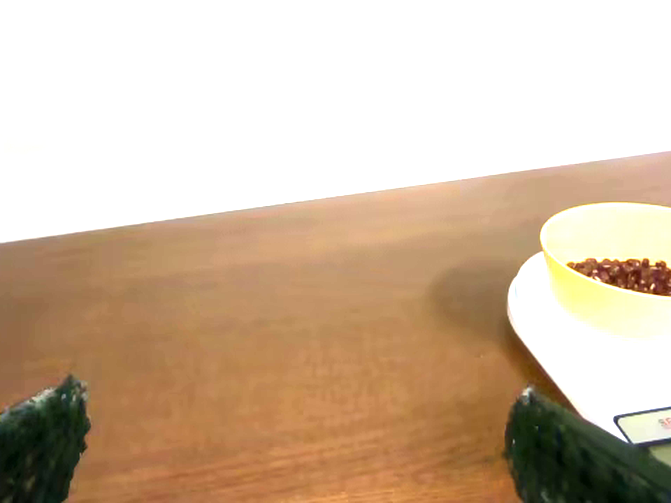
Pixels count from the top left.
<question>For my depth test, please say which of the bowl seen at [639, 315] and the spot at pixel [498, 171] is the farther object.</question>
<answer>the spot at pixel [498, 171]</answer>
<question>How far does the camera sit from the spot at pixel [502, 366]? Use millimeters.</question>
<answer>336 mm</answer>
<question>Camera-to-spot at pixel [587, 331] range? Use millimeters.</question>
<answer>303 mm</answer>
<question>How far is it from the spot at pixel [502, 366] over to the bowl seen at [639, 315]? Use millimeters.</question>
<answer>96 mm</answer>
